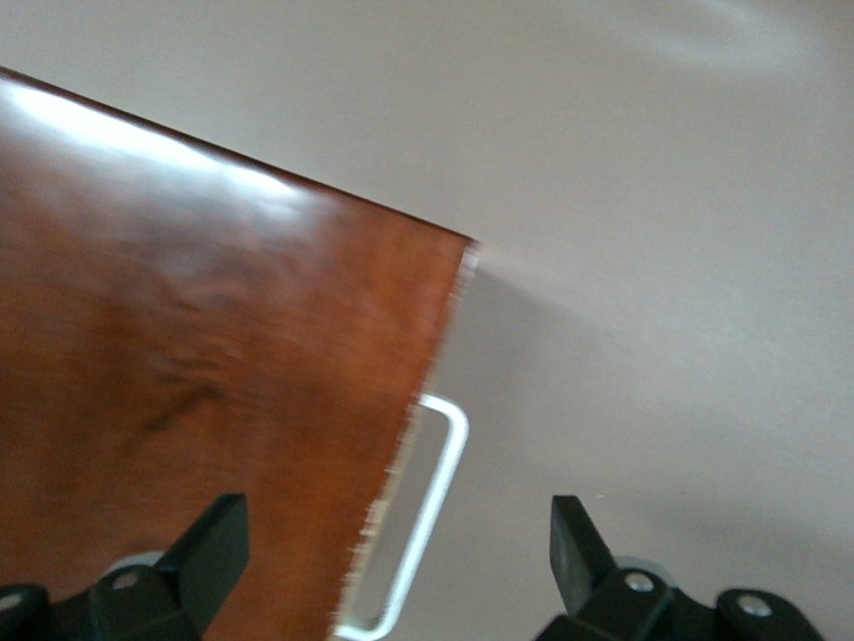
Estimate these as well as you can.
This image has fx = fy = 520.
Projected onto the approach axis, the distance from the fingertips to the handle @ (434,508) comes to 31 centimeters.
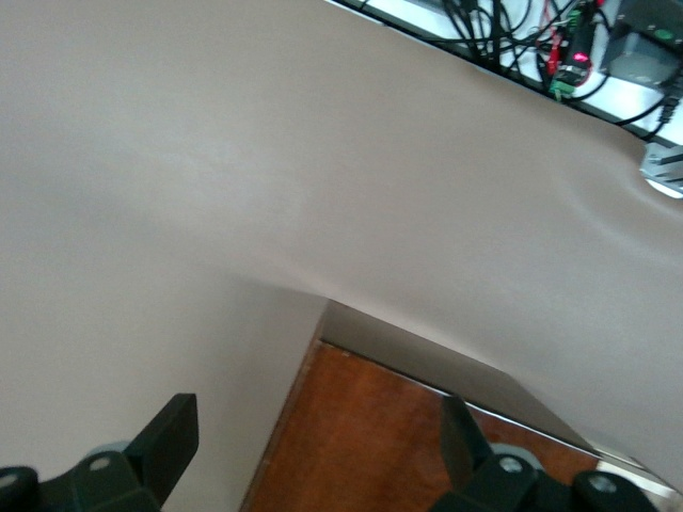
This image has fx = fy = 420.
Projected onto the approach axis, the distance from the fingertips to the reddish-brown box @ (375,449) comes to 17 centimeters.
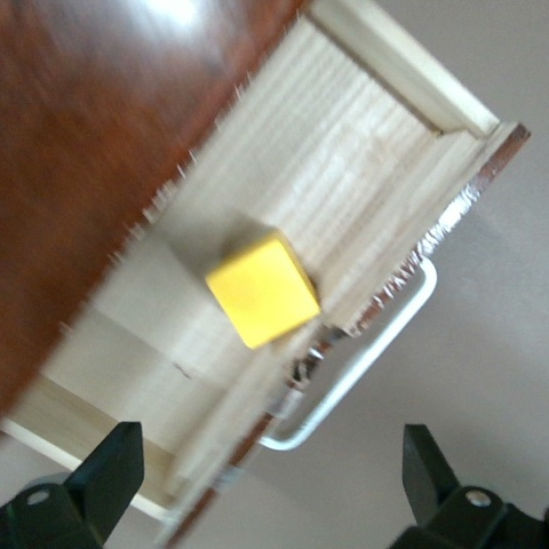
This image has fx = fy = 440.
Projected onto the approach axis, the distance from the fingertips to the cube @ (261,289) comes to 10 centimeters.
